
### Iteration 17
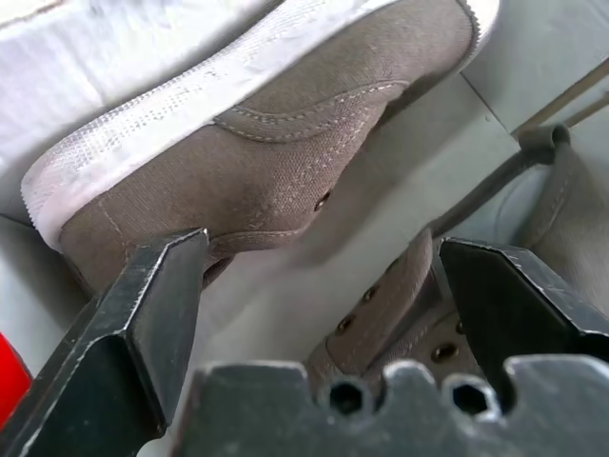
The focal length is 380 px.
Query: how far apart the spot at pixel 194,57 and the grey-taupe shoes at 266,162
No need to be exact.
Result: 5 cm

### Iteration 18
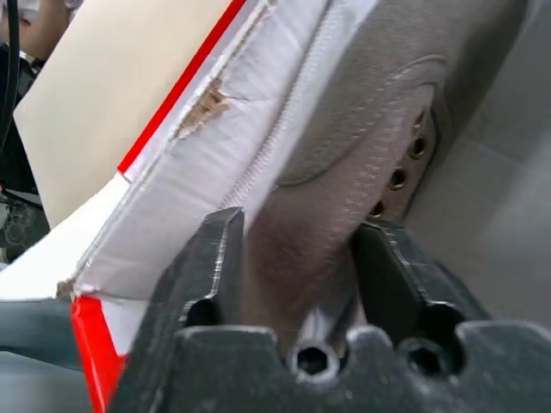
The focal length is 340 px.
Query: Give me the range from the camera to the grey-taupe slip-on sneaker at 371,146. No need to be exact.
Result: 9 cm
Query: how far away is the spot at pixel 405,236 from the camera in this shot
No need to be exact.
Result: 8 cm
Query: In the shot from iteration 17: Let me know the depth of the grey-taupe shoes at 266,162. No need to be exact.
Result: 11 cm
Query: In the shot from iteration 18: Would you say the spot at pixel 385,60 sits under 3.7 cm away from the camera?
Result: no

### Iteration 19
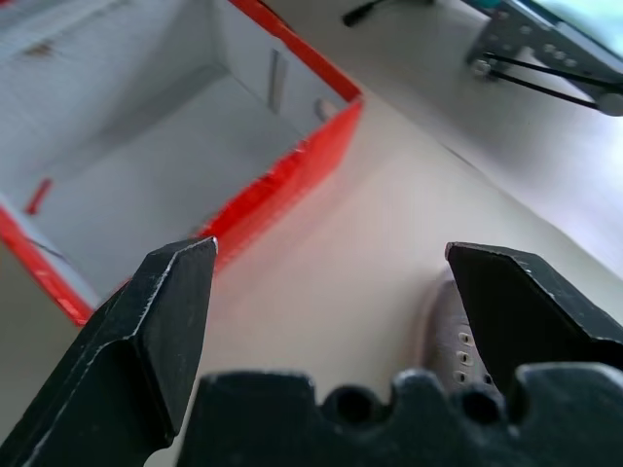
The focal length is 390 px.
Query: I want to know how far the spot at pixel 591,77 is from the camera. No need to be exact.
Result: 29 cm
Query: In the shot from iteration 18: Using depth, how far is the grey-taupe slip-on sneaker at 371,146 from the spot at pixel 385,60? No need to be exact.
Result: 2 cm
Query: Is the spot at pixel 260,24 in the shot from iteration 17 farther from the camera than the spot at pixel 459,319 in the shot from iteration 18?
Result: yes
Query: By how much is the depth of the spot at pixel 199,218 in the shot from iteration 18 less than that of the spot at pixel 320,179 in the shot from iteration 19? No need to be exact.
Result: 20 cm
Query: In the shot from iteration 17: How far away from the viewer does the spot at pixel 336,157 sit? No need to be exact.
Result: 11 cm
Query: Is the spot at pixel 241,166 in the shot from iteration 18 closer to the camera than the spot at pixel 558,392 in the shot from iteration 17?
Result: no
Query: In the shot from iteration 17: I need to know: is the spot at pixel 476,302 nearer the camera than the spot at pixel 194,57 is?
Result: yes
